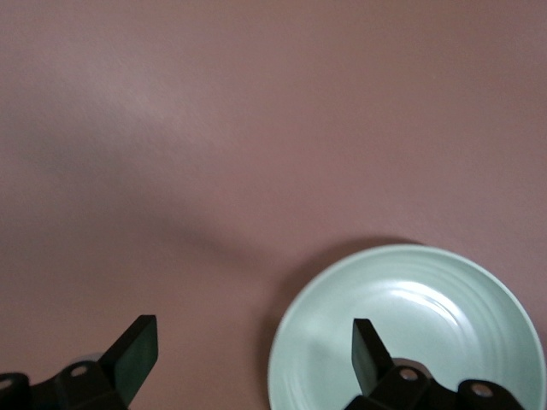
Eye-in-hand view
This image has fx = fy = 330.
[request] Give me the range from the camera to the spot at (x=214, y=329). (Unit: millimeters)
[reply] 266 mm.
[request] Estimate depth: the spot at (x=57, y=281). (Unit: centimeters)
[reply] 26.7 cm.
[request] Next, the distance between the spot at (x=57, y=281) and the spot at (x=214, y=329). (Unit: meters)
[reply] 0.133 m.
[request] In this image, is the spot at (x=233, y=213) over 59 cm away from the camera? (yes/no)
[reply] No.
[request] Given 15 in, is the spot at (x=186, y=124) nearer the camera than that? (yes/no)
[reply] Yes.
